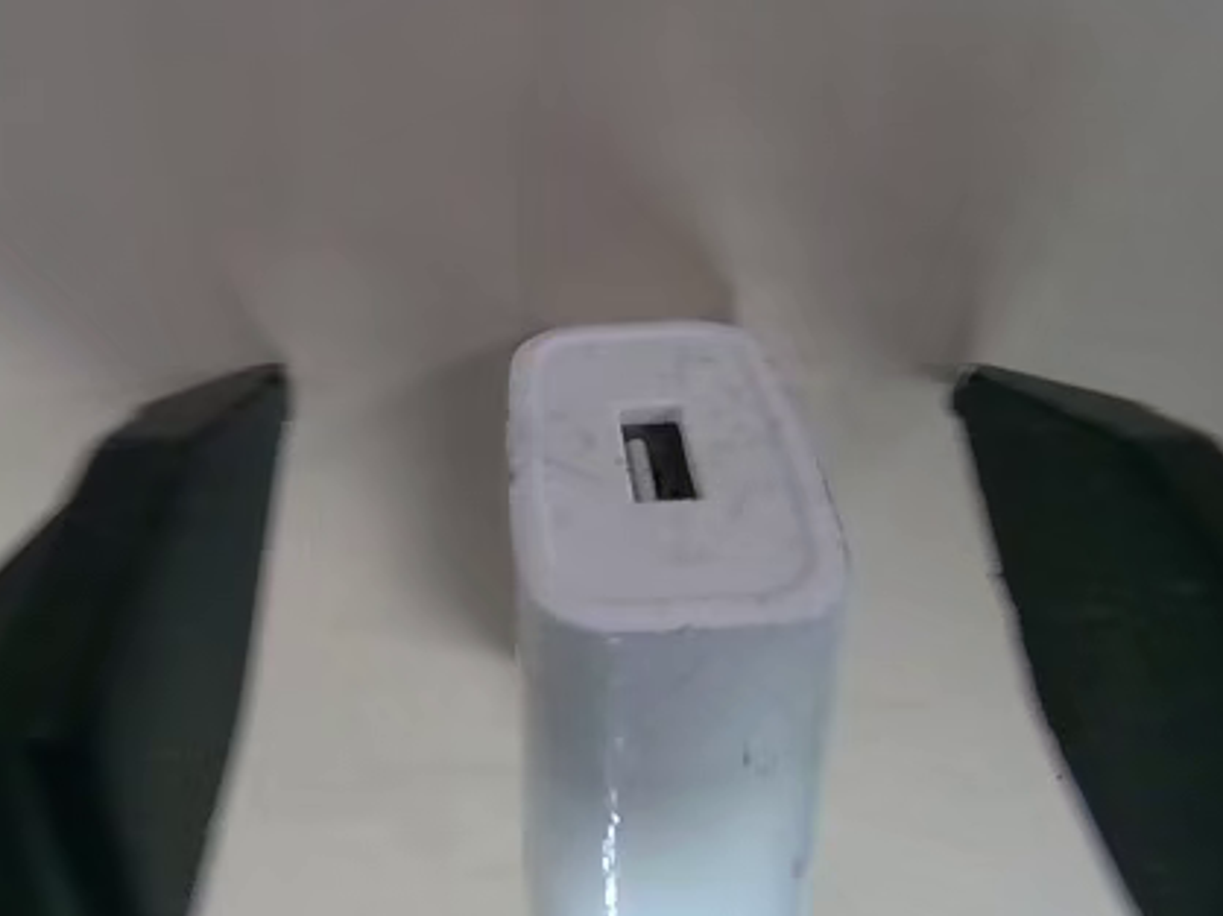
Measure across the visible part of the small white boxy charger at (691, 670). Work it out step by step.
Physical size: about 2.1 cm
Edges: (521, 677), (834, 665)
Size in the image = sqrt((834 - 521)^2 + (677 - 665)^2) = 313 px
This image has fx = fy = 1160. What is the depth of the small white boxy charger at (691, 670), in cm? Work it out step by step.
Distance from the camera = focal length * physical size / size in the image = 1160 * 2.1 / 313 = 7.8 cm
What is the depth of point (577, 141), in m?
0.09
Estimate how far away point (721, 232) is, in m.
0.10
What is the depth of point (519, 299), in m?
0.10
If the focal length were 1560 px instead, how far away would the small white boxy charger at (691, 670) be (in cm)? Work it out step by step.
Distance from the camera = focal length * physical size / size in the image = 1560 * 2.1 / 313 = 10.5 cm
